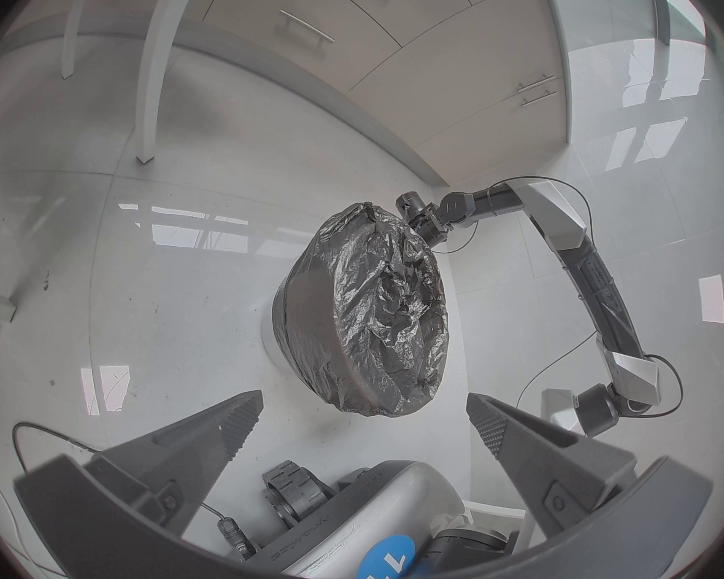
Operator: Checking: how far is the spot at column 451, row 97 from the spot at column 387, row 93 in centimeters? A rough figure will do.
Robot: approximately 22 cm
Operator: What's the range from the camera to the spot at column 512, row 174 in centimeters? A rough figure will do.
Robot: approximately 88 cm
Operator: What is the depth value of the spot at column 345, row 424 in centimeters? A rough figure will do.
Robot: approximately 45 cm
